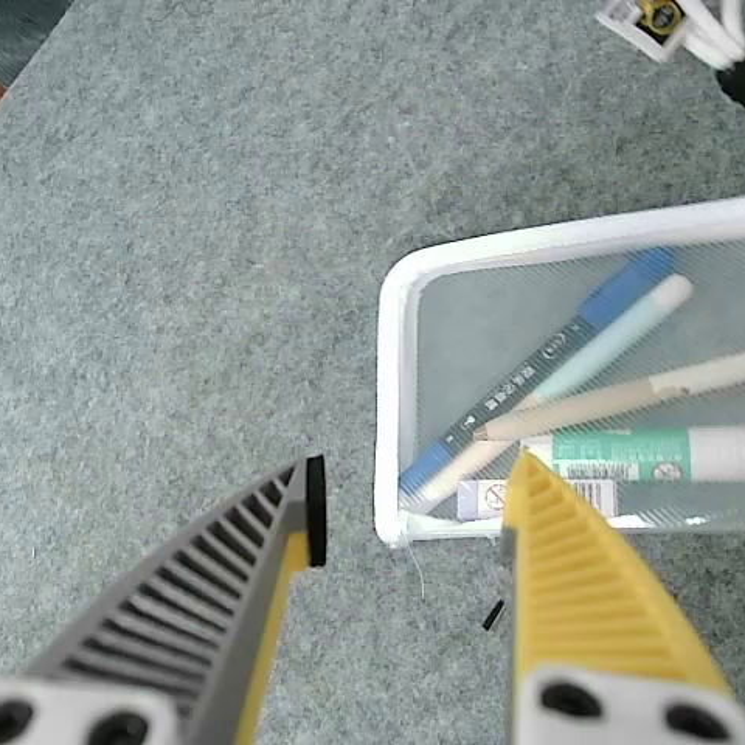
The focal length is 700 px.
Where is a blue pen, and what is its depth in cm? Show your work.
Location: (647, 267)
Edges: (399, 497), (667, 248)
Span in the image = sqrt((667 - 399)^2 + (497 - 248)^2) = 366 px
True span: about 14.6 cm
Distance = focal length * true span / span in the image = 700 * 14.6 / 366 = 27.9 cm
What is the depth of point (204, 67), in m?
0.400
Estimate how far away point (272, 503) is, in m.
0.118
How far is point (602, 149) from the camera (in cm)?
30.3
